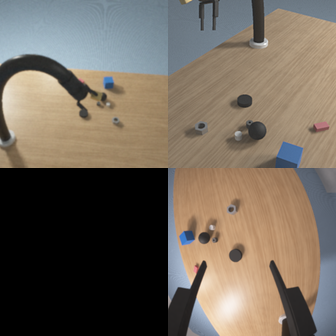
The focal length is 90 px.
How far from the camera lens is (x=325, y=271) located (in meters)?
1.138

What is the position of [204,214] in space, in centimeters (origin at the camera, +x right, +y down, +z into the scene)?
(-22.9, -19.0, 38.0)

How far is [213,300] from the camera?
0.480 meters

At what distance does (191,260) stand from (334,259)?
182.5cm

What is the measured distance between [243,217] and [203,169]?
42.7cm

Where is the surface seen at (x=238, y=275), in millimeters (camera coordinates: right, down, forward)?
(-58, 106, 400)

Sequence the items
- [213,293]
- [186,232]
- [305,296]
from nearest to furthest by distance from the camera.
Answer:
[305,296] → [186,232] → [213,293]

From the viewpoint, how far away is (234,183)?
0.320 m

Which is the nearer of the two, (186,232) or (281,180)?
(281,180)

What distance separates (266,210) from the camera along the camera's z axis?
1.053ft

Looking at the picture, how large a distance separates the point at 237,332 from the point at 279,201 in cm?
87.3

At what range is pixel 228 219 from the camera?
36.0 cm

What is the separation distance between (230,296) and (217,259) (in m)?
0.212

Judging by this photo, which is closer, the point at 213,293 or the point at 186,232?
the point at 186,232

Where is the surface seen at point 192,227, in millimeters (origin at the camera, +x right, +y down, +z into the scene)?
(-318, -136, 411)

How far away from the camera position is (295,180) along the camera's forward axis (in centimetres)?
26.5

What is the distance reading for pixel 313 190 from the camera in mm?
952

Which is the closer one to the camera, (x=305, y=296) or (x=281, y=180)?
(x=281, y=180)

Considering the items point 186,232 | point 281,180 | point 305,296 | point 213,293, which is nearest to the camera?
point 281,180

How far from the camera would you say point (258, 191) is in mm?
310

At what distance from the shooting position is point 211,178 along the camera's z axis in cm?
33.2

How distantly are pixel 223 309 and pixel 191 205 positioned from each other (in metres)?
0.662

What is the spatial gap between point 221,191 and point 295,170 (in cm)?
145.8
